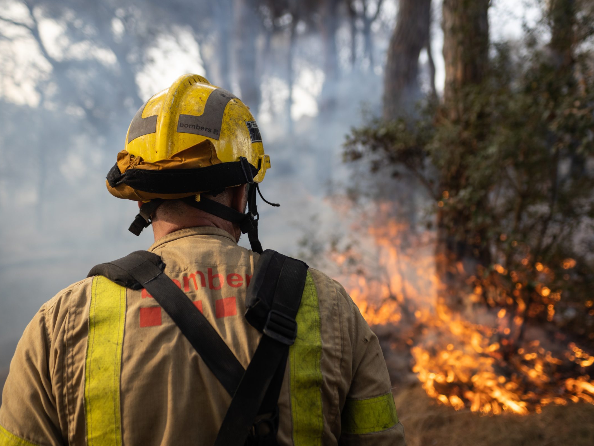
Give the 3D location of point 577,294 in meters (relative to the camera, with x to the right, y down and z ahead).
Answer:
(3.35, 0.85, 4.22)

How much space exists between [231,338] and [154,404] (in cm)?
26

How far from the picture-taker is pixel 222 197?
1446 mm

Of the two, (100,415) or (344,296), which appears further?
(344,296)

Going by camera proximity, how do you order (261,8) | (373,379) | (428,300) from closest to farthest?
1. (373,379)
2. (428,300)
3. (261,8)

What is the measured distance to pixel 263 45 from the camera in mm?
20484

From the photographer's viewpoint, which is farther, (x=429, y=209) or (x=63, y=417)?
(x=429, y=209)

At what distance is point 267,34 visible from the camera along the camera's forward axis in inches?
779

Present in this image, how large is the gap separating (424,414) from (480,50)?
4.31 m

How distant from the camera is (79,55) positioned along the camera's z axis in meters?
10.3

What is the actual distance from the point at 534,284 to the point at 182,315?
13.2ft

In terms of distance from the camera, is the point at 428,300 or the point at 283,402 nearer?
the point at 283,402

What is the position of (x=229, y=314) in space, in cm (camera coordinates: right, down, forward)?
(-21, 28, 112)

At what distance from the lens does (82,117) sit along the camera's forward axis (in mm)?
10639

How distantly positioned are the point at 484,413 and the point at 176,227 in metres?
3.81

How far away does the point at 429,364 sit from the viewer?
4.53 meters

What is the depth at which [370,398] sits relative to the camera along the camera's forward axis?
4.06 feet

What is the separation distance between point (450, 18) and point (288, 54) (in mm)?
20030

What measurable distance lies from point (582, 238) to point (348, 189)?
370 centimetres

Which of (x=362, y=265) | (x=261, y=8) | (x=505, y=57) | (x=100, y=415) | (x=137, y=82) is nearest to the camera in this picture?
(x=100, y=415)

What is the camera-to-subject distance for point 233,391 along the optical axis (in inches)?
39.8

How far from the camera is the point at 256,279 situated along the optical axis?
1.14 meters

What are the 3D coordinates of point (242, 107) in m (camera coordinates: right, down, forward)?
(-0.25, -0.53, 1.67)
